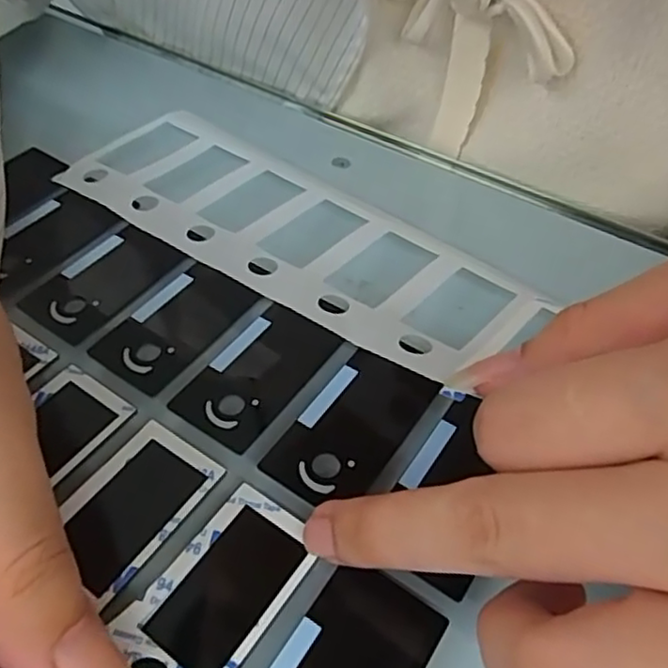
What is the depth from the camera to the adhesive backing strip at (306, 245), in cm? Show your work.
Opposite edges: (104, 145), (501, 347)
Actual span parallel to the image plane ≈ 15.5 cm
Apparent span = sqrt((501 - 104)^2 + (347 - 145)^2) = 445 px
Focal length ≈ 660 px
Distance = focal length * actual span / apparent span = 660 * 15.5 / 445 = 23.0 cm
